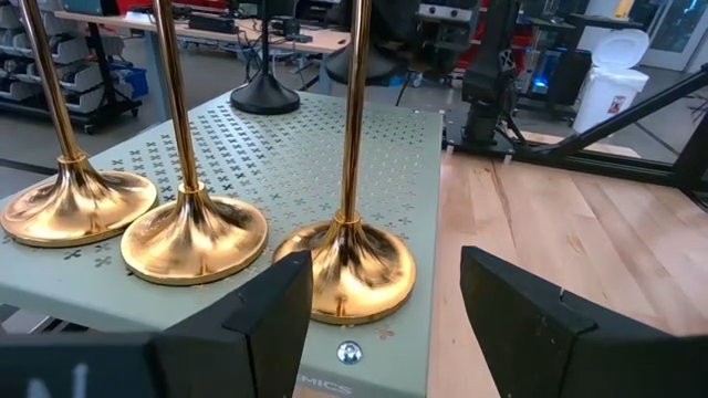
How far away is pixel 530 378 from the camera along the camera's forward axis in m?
0.071

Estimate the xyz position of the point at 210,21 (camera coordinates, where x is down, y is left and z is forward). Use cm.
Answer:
(-96.8, 78.3, 190.2)

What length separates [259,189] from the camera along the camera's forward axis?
0.745 feet

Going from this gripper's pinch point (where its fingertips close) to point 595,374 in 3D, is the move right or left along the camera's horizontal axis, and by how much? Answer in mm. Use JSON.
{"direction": "right", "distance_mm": 27}

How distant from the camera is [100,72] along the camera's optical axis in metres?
2.436

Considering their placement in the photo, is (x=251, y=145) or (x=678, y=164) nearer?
(x=251, y=145)

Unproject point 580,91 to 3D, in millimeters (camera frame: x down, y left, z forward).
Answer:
(-1125, -2259, 3593)

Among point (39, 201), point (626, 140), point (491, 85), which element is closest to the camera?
point (39, 201)

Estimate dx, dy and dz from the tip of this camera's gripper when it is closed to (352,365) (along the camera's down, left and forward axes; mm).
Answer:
(40, 12, 19)

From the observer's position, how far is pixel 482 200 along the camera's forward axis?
54.0cm

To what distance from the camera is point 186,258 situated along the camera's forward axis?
0.511ft

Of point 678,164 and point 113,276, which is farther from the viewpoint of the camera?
point 678,164

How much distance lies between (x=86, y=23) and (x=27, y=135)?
840 millimetres

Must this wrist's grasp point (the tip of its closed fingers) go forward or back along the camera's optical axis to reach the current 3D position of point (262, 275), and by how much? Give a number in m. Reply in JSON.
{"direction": "back", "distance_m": 0.026}

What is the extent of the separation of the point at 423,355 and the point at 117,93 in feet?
10.483

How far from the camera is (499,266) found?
3.44 inches

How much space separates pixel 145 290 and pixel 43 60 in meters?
0.109

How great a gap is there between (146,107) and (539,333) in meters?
3.448

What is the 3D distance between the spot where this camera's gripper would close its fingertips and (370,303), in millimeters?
43

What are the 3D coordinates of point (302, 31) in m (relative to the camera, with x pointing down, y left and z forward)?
(-1.021, 0.325, 2.131)

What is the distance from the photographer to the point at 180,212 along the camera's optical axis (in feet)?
0.534

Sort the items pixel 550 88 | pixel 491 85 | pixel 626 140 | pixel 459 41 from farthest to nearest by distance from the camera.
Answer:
pixel 550 88 > pixel 626 140 > pixel 491 85 > pixel 459 41

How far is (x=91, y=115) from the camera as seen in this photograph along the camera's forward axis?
2.420m

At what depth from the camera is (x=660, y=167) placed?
66.6cm

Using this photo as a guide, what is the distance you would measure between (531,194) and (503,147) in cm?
13.1

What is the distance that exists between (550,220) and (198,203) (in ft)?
1.615

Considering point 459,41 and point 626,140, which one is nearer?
point 459,41
